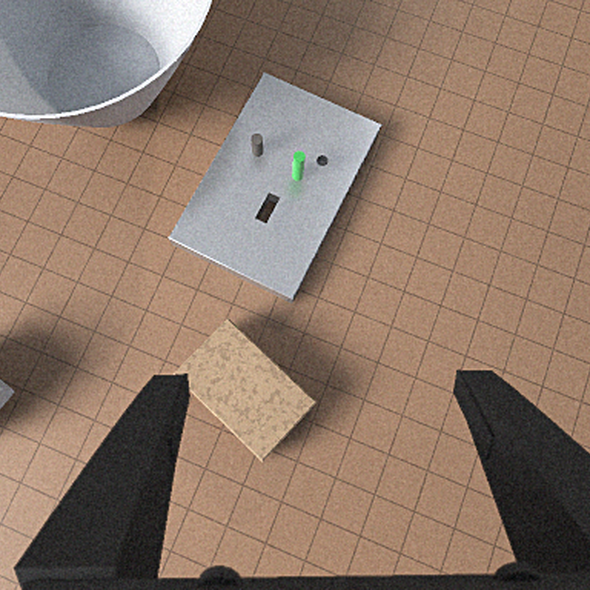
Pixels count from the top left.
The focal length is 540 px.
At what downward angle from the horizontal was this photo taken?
approximately 77 deg
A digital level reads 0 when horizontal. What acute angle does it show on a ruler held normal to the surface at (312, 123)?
approximately 90 deg
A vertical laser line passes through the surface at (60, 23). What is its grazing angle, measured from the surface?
approximately 29 deg
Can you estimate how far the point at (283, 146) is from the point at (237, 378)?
approximately 0.129 metres
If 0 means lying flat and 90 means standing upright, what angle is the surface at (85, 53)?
approximately 0 deg
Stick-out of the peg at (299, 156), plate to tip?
approximately 0.022 metres
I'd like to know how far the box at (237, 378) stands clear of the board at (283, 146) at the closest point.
approximately 0.025 metres
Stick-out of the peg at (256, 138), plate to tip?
approximately 0.014 metres
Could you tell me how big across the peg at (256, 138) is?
approximately 0.006 metres
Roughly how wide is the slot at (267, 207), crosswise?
approximately 0.007 metres
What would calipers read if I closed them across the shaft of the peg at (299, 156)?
approximately 0.006 metres
